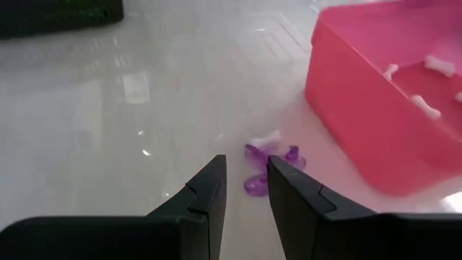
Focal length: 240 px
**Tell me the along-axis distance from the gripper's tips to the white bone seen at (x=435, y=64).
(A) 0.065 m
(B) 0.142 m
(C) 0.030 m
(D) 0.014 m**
(B)

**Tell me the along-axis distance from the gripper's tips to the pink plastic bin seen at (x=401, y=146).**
0.010 m

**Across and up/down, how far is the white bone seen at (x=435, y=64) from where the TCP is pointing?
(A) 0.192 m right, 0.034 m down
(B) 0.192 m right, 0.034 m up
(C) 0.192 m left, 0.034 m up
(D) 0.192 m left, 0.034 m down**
(B)

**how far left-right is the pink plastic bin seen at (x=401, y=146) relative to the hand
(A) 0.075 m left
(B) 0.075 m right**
(B)

